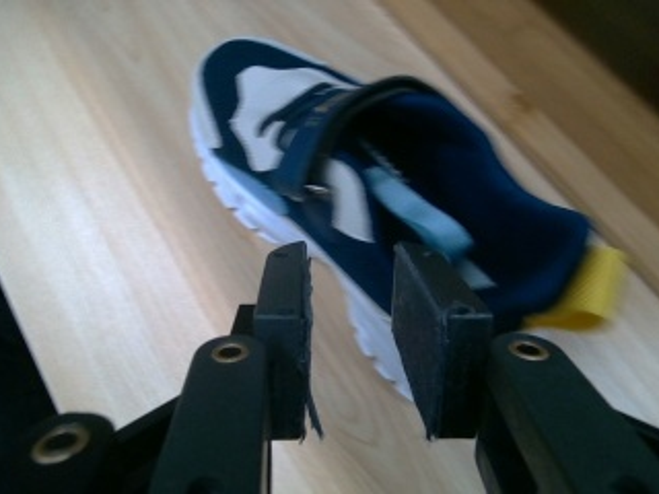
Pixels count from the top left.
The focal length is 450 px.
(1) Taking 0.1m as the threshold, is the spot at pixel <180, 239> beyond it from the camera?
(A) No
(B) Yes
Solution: B
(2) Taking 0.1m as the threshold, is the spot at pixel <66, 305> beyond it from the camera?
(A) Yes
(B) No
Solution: A
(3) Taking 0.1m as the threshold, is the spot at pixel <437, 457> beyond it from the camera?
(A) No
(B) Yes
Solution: B
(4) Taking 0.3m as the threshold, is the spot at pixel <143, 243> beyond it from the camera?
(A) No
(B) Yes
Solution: A
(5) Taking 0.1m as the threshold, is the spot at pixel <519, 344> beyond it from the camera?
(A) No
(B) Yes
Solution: A
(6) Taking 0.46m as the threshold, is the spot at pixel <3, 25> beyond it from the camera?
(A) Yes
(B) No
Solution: B
